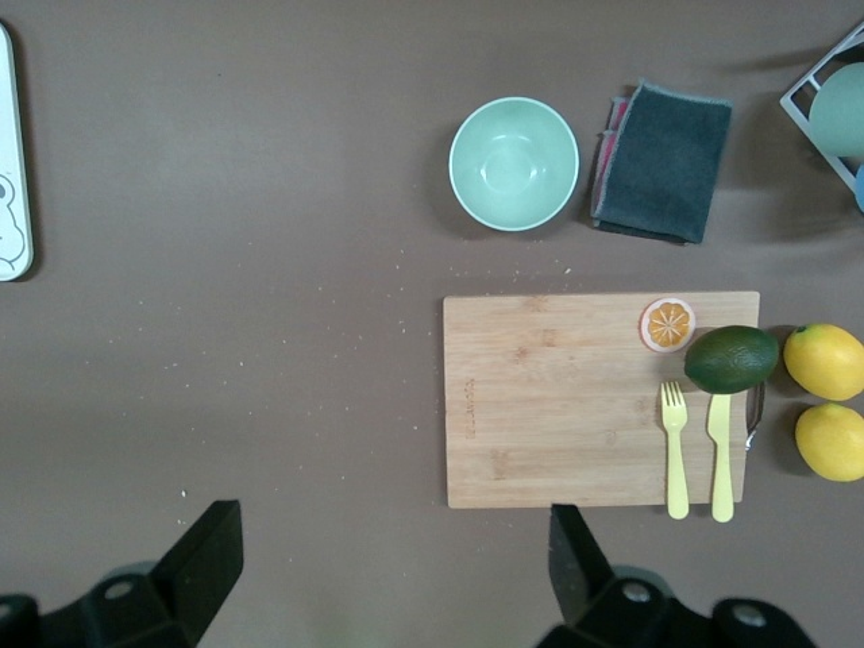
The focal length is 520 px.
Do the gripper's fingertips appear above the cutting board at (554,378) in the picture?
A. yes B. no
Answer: B
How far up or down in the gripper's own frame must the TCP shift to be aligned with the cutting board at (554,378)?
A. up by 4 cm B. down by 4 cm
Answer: B
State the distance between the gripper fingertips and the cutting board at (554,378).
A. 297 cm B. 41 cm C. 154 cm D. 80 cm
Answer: B
